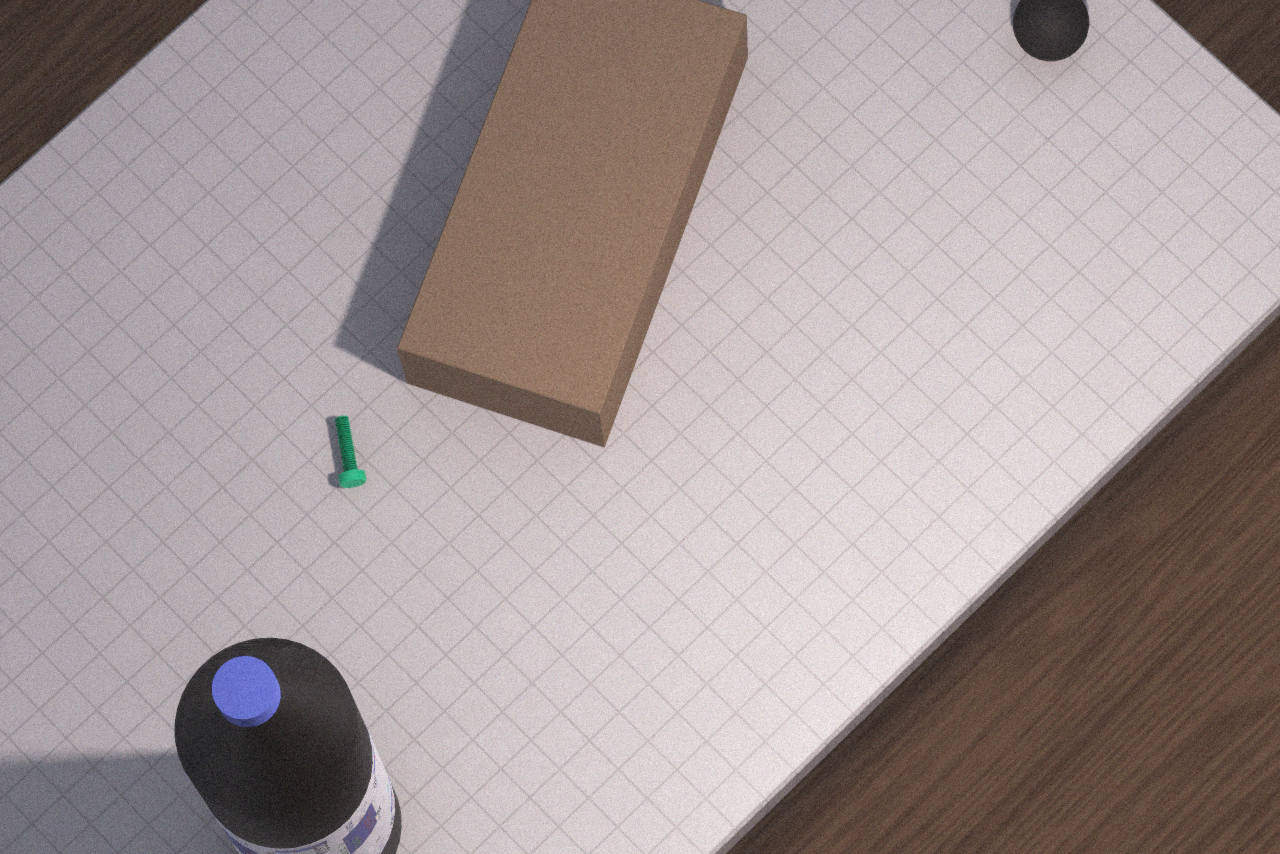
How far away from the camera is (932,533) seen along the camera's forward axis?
7.169 ft

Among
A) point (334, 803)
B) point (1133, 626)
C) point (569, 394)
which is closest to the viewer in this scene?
point (334, 803)

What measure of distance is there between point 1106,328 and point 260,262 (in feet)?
1.551

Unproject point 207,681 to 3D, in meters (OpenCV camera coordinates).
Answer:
(-0.205, 0.121, 1.906)

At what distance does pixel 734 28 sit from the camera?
2.210 meters

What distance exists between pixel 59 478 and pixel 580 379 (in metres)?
0.299

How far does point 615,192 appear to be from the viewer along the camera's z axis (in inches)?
85.98

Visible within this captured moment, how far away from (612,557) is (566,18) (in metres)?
0.299

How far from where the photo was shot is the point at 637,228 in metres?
2.177

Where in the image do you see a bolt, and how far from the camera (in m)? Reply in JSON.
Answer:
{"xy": [348, 456], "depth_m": 2.199}

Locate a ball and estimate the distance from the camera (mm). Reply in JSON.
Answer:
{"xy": [1050, 27], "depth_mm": 2228}

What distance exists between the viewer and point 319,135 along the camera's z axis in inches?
89.29

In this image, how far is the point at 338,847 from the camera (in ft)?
6.632

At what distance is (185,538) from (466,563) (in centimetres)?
15.5

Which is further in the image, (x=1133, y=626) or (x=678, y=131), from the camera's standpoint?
(x=1133, y=626)

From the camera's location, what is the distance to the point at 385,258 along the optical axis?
2244 mm

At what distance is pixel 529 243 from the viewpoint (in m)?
2.177

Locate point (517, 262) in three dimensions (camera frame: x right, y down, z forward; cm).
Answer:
(-6.6, -8.9, 217.4)

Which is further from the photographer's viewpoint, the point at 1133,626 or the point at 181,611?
the point at 1133,626
